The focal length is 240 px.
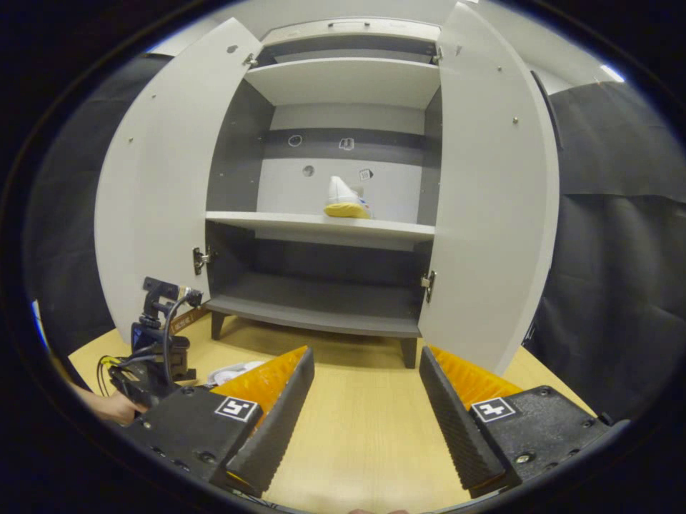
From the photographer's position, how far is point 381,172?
0.634m

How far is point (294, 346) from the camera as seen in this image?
48.3cm

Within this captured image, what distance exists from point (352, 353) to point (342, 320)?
0.452 ft

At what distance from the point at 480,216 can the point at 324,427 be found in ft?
1.294

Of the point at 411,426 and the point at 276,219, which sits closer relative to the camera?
the point at 411,426

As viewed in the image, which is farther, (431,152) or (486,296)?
(431,152)

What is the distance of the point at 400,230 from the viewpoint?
384 millimetres

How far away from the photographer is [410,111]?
57.8 centimetres

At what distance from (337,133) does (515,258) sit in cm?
66.7

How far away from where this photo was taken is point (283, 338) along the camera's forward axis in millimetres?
514

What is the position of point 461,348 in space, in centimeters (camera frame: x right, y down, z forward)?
(13.3, 12.0, 21.7)

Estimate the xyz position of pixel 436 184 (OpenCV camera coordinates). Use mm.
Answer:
(196, -177, 436)

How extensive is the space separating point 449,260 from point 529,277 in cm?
17.2

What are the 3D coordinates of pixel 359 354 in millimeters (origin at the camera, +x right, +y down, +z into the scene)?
(34, 247, 470)

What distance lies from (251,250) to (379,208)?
0.408 m

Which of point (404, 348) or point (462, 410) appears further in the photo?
point (404, 348)

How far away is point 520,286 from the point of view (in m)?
0.139

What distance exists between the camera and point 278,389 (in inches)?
3.74

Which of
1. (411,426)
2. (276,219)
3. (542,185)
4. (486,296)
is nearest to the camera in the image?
(542,185)

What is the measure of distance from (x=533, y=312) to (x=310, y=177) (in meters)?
0.674

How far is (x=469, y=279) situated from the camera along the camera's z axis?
23.1cm

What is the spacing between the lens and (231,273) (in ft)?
1.829

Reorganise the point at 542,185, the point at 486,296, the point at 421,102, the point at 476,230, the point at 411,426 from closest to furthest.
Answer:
the point at 542,185, the point at 486,296, the point at 476,230, the point at 411,426, the point at 421,102
